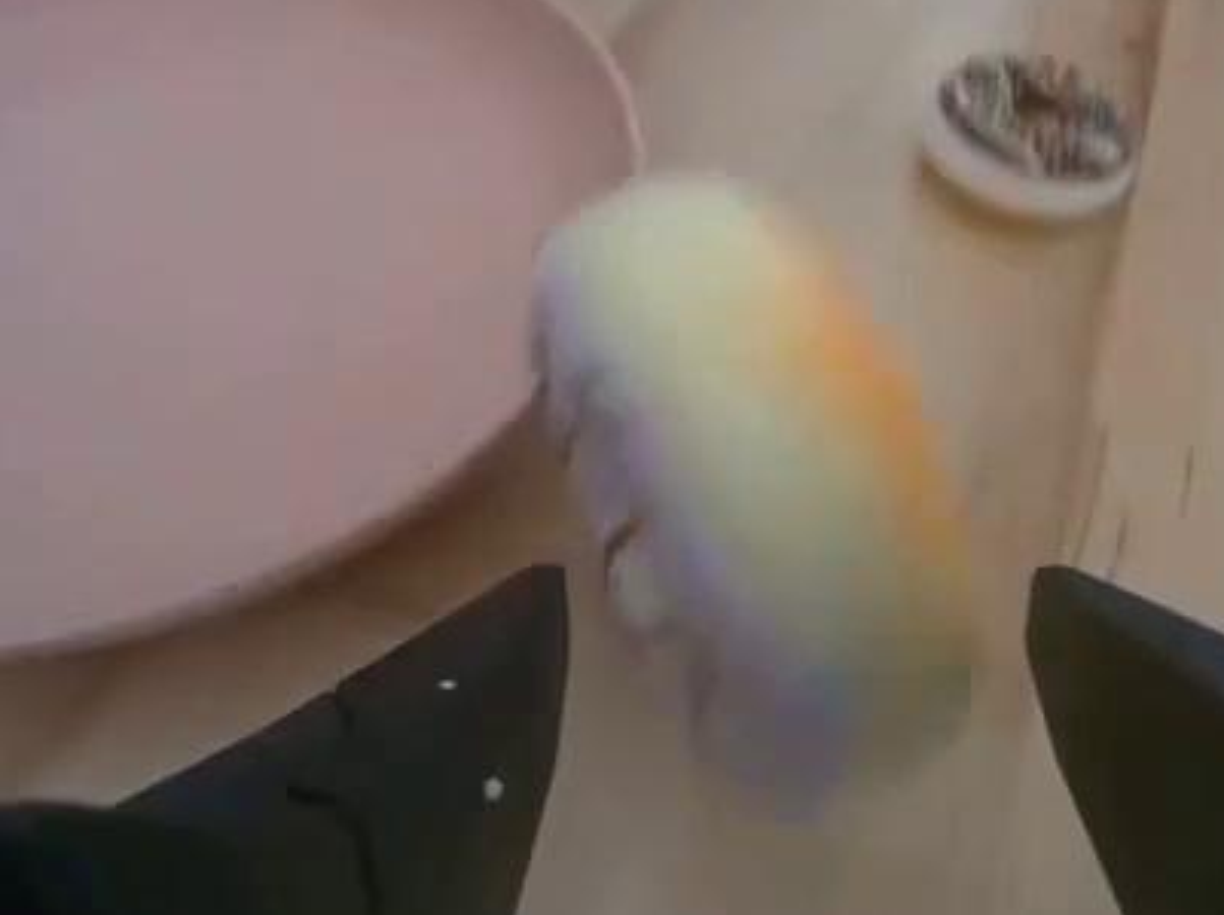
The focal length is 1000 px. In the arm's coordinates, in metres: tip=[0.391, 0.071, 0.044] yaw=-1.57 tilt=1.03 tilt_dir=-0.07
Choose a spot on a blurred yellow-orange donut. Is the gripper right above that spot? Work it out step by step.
Blurred yellow-orange donut: at (758, 510)
Going straight down, the gripper lands at: (818, 610)
Gap right in the image ≈ -0.008 m
Gap up in the image ≈ 0.003 m
Image right, in the arm's axes = (cos(yaw), sin(yaw)) = (cos(-1.57), sin(-1.57)) = (0.001, -1.000)
Image up, in the arm's axes = (-sin(yaw), cos(yaw)) = (1.000, 0.001)
Move = gap right × image right + gap up × image up = -0.008 × (0.001, -1.000) + 0.003 × (1.000, 0.001) = (0.003, 0.008) m
Goal = tip + move = (0.391, 0.071) + (0.003, 0.008) = (0.394, 0.079) m
Distance to move = √(0.003² + 0.008²) = 0.009 m
Lined up (within 0.02 m)? 0.009 < 0.02, so yes
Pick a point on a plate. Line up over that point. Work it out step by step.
Plate: at (86, 251)
Going straight down, the gripper lands at: (818, 610)
Gap right in the image ≈ -0.132 m
Gap up in the image ≈ 0.098 m
Image right, in the arm's axes = (cos(yaw), sin(yaw)) = (cos(-1.57), sin(-1.57)) = (0.001, -1.000)
Image up, in the arm's axes = (-sin(yaw), cos(yaw)) = (1.000, 0.001)
Move = gap right × image right + gap up × image up = -0.132 × (0.001, -1.000) + 0.098 × (1.000, 0.001) = (0.098, 0.132) m
Goal = tip + move = (0.391, 0.071) + (0.098, 0.132) = (0.489, 0.203) m
Distance to move = √(0.098² + 0.132²) = 0.164 m
Lined up already (within 0.02 m)? 0.164 ≥ 0.02, so no
